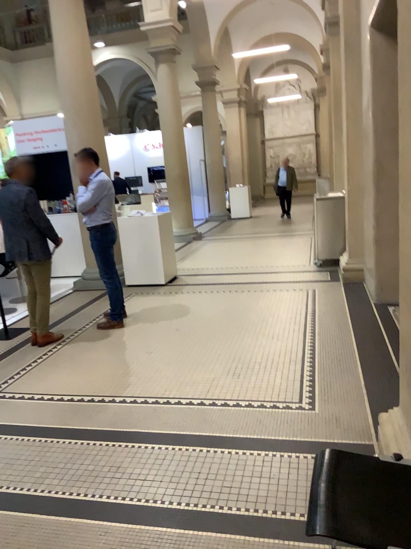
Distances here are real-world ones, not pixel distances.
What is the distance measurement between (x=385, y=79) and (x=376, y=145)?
0.65m

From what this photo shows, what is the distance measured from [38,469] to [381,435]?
1.79 meters

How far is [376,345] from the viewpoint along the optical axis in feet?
12.1

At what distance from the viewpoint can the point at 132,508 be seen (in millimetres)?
2100

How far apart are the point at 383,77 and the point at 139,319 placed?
352cm

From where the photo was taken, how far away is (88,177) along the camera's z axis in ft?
14.8

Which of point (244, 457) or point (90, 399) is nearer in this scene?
point (244, 457)

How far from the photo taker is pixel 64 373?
12.1 feet

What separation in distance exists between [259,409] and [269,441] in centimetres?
36

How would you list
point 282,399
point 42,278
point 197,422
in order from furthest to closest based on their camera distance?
1. point 42,278
2. point 282,399
3. point 197,422

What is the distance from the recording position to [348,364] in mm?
3393

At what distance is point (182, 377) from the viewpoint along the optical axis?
11.3 ft

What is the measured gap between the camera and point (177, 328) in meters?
4.54

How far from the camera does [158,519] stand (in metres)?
2.01

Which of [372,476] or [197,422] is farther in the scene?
[197,422]

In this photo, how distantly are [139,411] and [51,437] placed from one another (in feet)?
1.80

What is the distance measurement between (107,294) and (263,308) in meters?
1.65

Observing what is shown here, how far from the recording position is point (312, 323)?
169 inches

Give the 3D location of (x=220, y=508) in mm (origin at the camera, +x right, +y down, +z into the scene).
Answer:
(64, 1060, 2055)

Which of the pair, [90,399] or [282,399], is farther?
[90,399]

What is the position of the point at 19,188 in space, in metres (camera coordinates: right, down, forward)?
(-1.67, -0.75, 4.07)

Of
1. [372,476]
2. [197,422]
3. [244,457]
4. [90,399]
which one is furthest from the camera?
[90,399]

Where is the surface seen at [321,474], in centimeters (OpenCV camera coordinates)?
(38, 67, 151)
